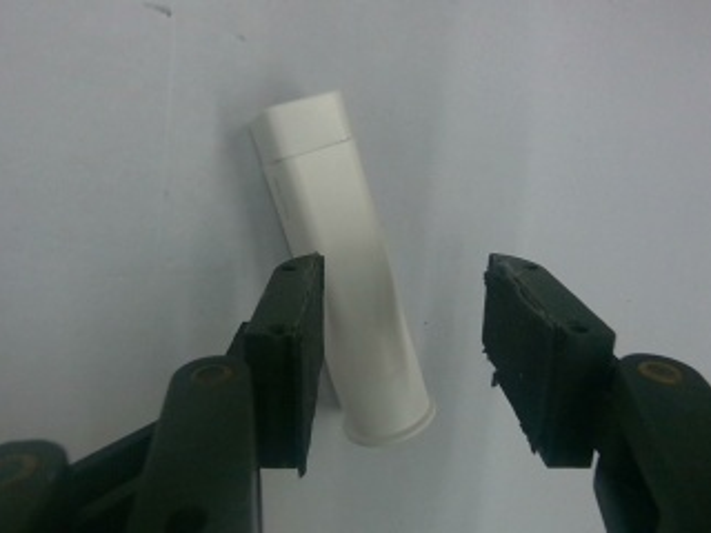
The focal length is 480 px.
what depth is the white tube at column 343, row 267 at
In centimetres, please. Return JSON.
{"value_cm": 11.4}
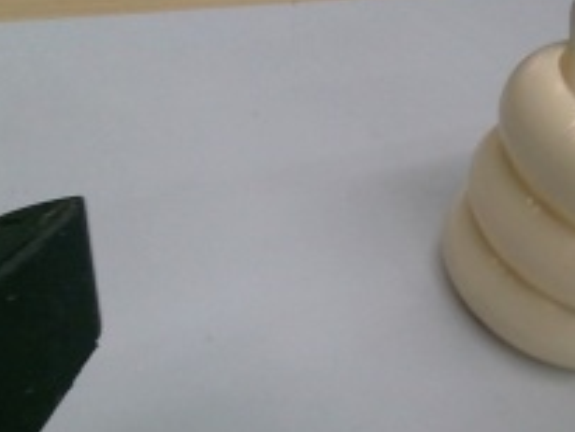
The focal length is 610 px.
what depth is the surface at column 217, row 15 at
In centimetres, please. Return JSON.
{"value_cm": 38.9}
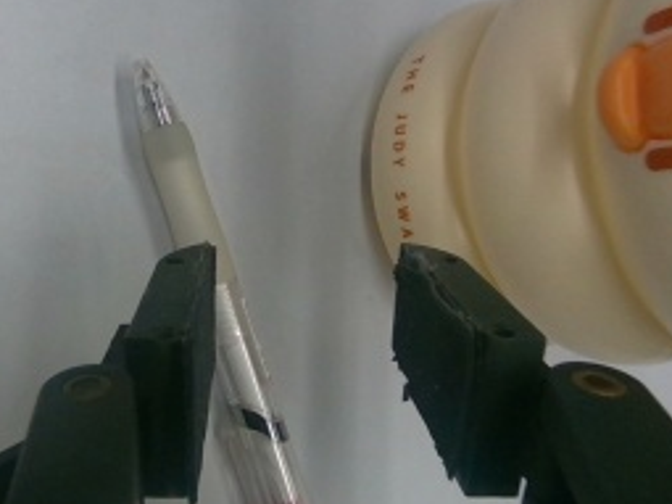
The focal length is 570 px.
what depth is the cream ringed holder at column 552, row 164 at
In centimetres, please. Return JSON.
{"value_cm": 11.8}
